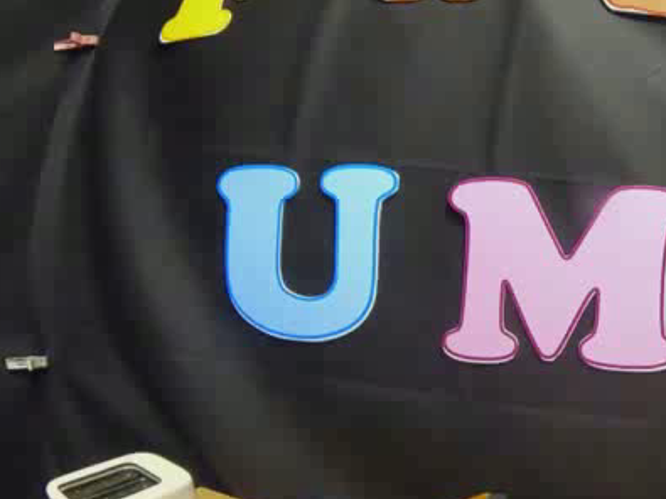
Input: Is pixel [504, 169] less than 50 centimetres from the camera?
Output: No
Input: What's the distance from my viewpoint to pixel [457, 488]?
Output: Around 82.2 centimetres
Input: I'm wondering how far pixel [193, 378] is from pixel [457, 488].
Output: Around 54.2 centimetres
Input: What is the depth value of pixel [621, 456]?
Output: Around 71.5 centimetres
